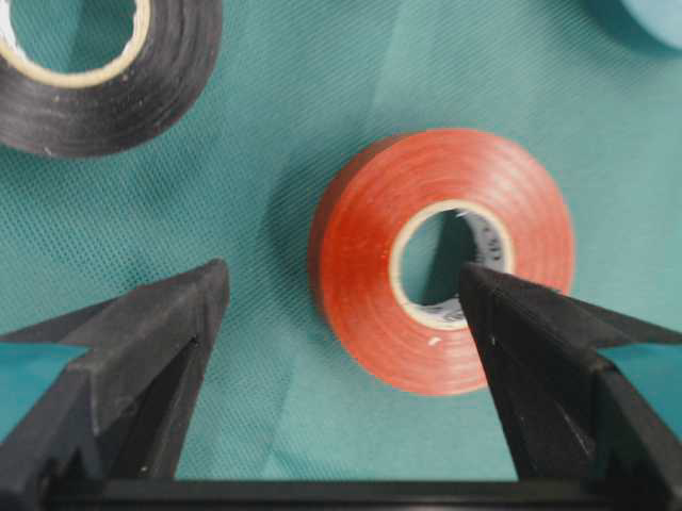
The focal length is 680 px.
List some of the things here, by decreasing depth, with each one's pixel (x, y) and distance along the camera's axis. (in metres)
- red tape roll: [518, 218], 0.189 m
- black tape roll: [169, 59], 0.160 m

